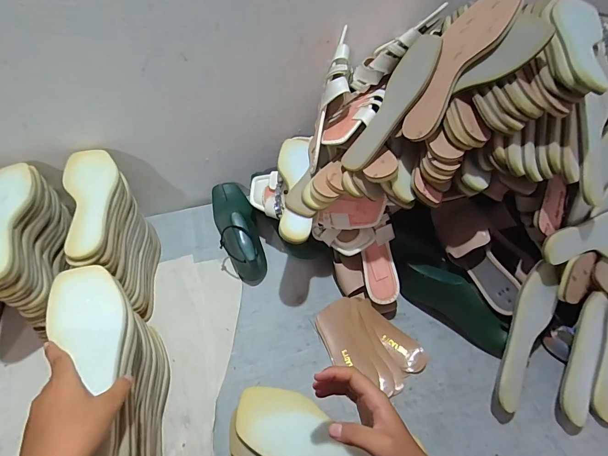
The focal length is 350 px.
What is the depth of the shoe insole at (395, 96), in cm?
54.9
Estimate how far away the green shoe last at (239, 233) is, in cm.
74.1
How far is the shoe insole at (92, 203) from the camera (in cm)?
57.2
